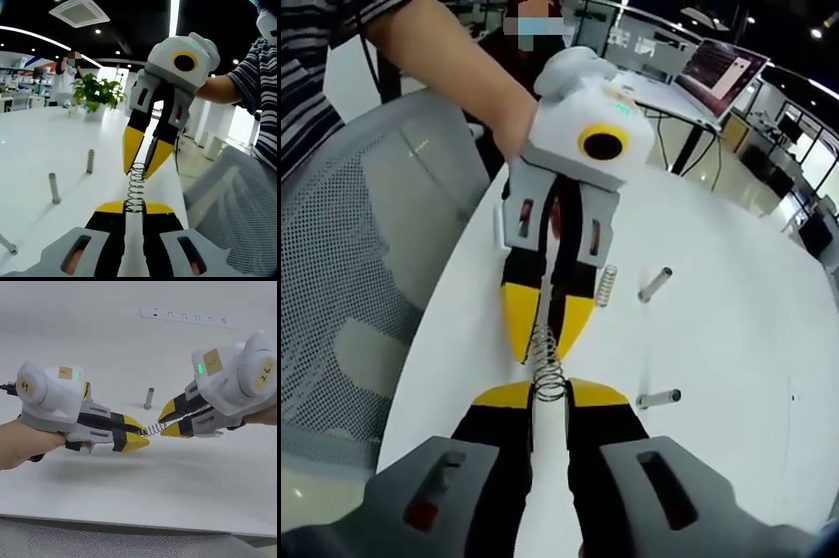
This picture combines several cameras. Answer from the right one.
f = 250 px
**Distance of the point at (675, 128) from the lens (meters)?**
It's about 2.773 m away.

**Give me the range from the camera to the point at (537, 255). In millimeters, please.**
151 mm, roughly.

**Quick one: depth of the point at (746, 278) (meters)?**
About 0.365 m from the camera.

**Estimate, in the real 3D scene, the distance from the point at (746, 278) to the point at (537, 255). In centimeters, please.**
About 42.4 cm apart.

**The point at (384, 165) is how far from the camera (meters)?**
The depth is 0.189 m.

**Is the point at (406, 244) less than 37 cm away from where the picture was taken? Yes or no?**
yes

